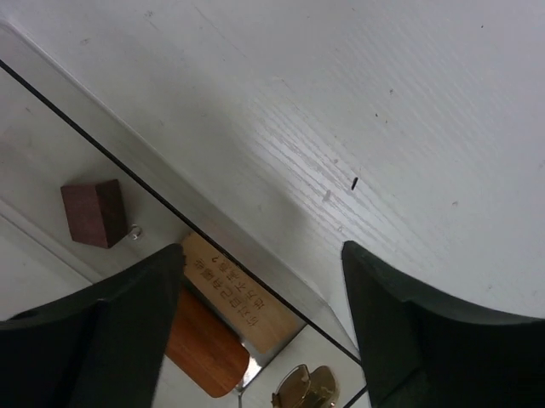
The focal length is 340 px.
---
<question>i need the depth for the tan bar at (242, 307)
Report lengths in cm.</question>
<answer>17.9cm or so.</answer>
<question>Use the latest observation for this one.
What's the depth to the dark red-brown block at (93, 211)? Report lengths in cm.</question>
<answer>15.8cm.</answer>
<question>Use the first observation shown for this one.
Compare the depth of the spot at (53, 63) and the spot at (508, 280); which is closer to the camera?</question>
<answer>The spot at (53, 63) is the nearer one.</answer>
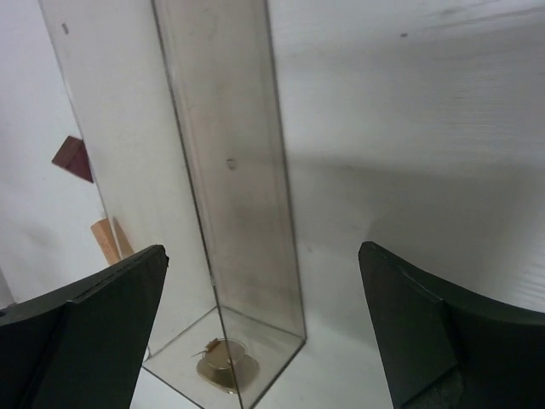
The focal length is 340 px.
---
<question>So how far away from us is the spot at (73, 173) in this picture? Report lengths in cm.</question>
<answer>30.1cm from the camera.</answer>
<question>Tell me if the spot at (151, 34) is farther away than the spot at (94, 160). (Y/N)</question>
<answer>N.</answer>
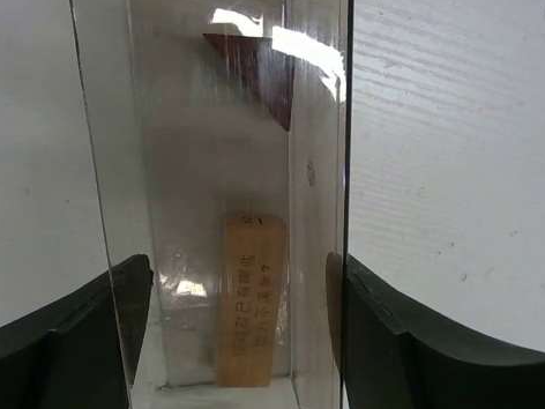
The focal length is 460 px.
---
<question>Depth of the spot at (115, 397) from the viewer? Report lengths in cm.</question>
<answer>The depth is 11.1cm.</answer>
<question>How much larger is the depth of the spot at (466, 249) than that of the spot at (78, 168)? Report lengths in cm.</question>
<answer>Around 3.8cm deeper.</answer>
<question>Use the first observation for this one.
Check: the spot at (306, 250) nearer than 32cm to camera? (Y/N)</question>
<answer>Y.</answer>
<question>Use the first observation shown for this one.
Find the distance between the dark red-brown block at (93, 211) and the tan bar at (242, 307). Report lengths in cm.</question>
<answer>Approximately 8.8cm.</answer>
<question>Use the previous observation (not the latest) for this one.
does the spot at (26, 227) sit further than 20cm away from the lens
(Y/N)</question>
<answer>Y.</answer>
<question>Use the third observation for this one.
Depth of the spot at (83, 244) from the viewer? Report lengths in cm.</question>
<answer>About 18.5cm from the camera.</answer>
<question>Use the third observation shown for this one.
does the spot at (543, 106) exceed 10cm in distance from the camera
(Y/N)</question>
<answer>Y.</answer>
